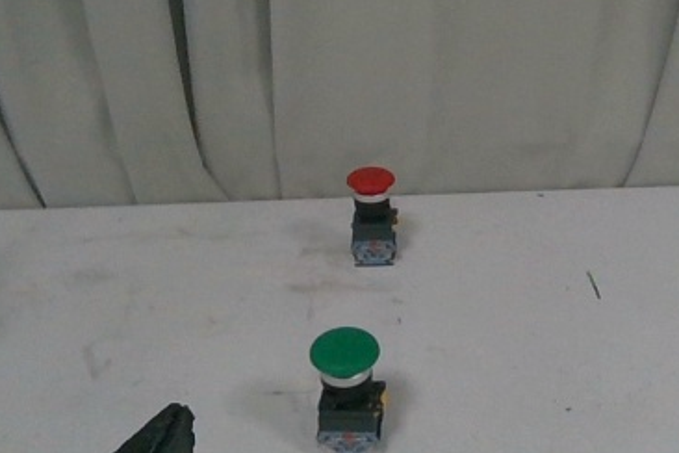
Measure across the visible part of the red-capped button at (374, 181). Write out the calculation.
Actual span ≈ 3.6 cm
Edges: (347, 181), (394, 181)
Span in the image = 394 - 347 = 47 px
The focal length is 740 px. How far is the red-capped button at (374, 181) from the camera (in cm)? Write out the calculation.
Distance = focal length × actual span / span in the image = 740 × 3.6 / 47 = 56.7 cm
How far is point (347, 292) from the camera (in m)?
0.578
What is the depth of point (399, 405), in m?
0.468
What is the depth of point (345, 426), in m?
0.412
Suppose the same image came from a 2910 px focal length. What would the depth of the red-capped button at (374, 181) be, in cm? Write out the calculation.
Distance = focal length × actual span / span in the image = 2910 × 3.6 / 47 = 222.9 cm
